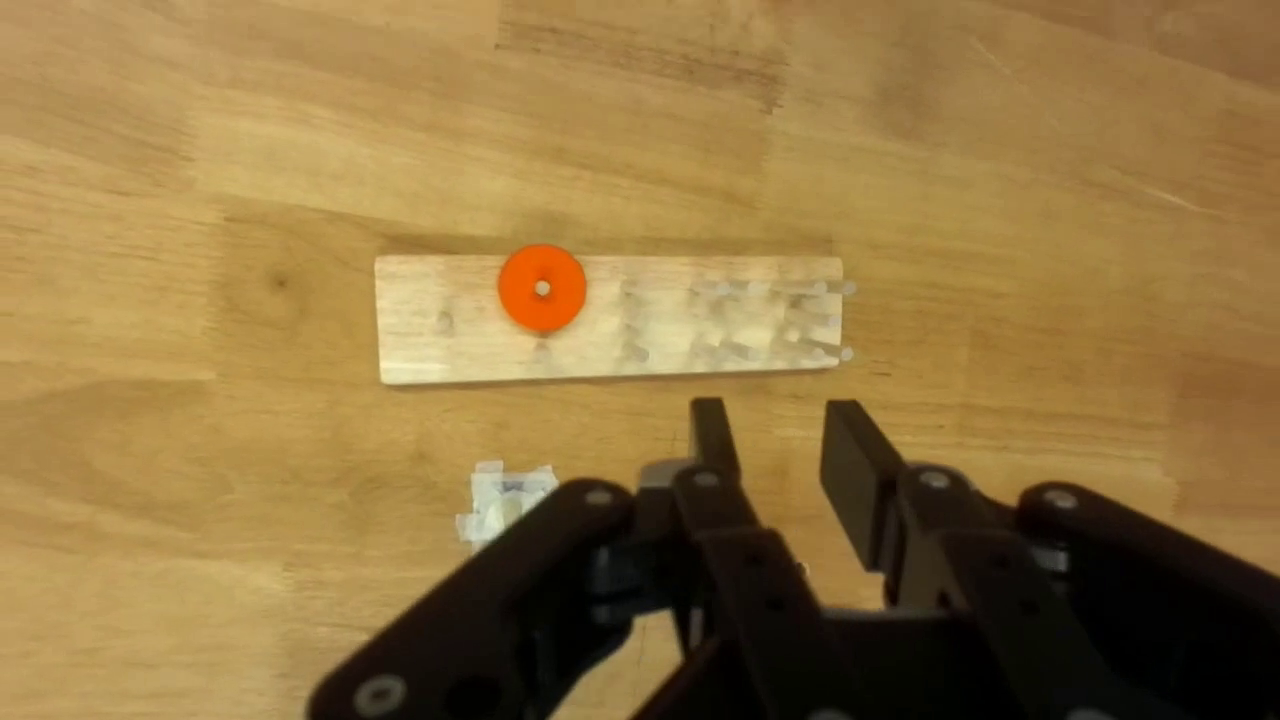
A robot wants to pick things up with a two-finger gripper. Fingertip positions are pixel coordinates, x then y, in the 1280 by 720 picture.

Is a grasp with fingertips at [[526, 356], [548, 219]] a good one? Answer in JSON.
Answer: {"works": true}

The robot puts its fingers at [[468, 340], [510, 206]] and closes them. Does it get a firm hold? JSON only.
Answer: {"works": false, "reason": "slips"}

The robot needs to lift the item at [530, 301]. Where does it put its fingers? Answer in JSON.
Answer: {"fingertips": [[522, 354], [560, 222]]}

